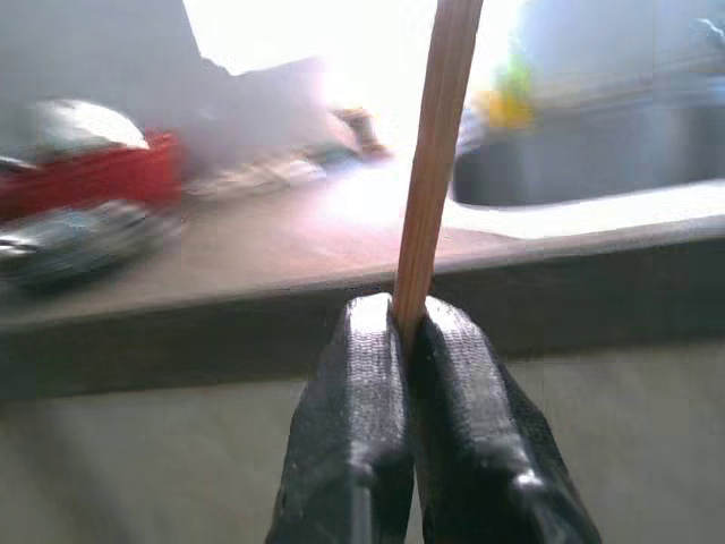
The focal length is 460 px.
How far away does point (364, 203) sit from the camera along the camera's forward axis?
514 mm

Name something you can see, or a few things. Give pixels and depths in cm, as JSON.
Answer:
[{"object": "thin wooden chopstick", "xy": [436, 160], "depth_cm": 7.5}]

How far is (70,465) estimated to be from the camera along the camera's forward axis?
18.85 inches

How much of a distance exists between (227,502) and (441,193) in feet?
1.627

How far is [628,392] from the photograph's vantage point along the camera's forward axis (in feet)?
1.143

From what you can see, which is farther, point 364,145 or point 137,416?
point 364,145

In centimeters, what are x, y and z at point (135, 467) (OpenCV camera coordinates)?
(-23.4, 20.0, 46.8)

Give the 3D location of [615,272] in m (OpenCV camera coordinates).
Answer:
(0.159, 0.001, 0.290)

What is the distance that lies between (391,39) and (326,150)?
0.727 ft

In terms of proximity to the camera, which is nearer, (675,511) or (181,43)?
(675,511)

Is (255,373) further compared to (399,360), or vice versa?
(255,373)

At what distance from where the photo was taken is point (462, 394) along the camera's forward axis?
2.51 inches

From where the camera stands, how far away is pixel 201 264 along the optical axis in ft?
1.369

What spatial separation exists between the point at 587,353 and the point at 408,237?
11.50 inches

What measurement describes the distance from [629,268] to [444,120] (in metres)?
0.265

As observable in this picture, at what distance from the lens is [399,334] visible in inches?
3.35

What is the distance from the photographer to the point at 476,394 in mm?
63

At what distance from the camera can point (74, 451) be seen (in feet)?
1.535
